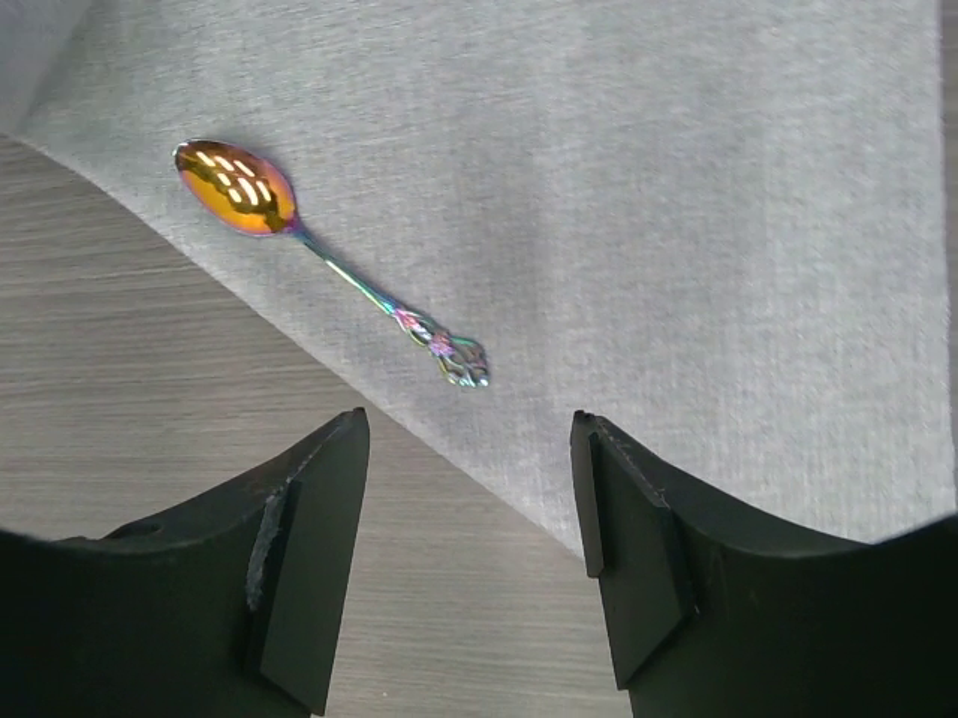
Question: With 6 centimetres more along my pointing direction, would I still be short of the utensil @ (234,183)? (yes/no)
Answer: yes

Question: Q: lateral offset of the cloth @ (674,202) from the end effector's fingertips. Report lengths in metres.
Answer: right: 0.080 metres

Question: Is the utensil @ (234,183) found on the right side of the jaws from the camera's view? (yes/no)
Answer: no

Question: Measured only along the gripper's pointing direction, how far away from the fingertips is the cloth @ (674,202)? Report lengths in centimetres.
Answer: 11.8 centimetres

